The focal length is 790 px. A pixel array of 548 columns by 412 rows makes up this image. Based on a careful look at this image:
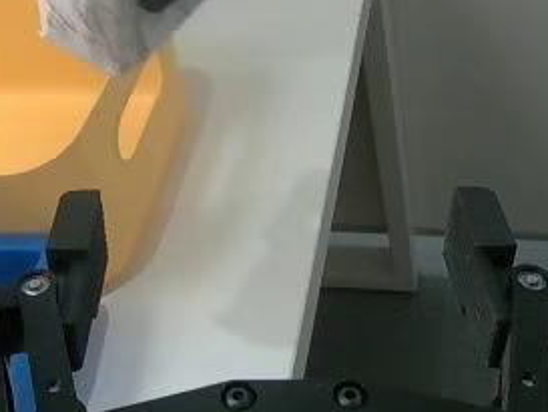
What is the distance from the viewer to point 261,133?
1.825 ft

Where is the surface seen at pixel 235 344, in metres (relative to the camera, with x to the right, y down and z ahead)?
(-0.021, 0.076, 0.446)

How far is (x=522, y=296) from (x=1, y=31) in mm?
444

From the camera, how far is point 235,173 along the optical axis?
535 millimetres

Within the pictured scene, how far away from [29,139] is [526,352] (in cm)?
44.8

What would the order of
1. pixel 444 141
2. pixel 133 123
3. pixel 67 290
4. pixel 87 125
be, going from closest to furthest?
pixel 67 290, pixel 87 125, pixel 133 123, pixel 444 141

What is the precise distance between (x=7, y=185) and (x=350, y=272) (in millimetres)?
901

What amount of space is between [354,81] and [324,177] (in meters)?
0.111

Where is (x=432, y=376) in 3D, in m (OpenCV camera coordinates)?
(0.222, 0.237, 1.142)

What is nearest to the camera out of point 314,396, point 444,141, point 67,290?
point 314,396

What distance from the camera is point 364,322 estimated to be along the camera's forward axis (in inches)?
48.00

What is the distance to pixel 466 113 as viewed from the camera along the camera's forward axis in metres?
0.996

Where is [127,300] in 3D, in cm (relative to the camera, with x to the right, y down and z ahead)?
(-8.8, 5.6, 47.8)

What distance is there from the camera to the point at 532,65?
92.7 cm

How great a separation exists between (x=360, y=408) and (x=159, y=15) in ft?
0.592

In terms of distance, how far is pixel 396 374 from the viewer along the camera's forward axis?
1.154m

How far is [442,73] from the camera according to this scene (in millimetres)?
956

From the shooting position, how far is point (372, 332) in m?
1.204

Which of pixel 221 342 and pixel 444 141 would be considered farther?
pixel 444 141

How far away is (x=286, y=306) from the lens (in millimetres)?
458

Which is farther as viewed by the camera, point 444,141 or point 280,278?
point 444,141

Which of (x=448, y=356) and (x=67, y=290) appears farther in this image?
(x=448, y=356)

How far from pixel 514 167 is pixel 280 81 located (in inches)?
22.08
